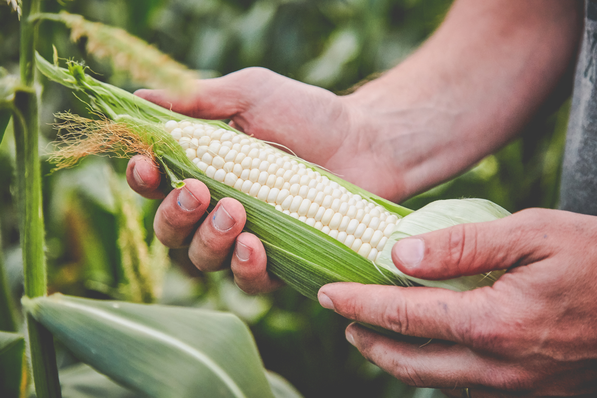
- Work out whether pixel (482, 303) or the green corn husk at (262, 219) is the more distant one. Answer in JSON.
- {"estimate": "green corn husk at (262, 219)"}
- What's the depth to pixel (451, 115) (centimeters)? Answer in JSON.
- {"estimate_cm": 34.3}
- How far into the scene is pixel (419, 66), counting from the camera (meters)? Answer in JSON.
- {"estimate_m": 0.350}
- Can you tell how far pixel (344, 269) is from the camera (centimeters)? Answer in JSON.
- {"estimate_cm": 23.4}
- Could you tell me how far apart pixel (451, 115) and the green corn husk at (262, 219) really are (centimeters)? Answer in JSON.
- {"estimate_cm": 18.2}
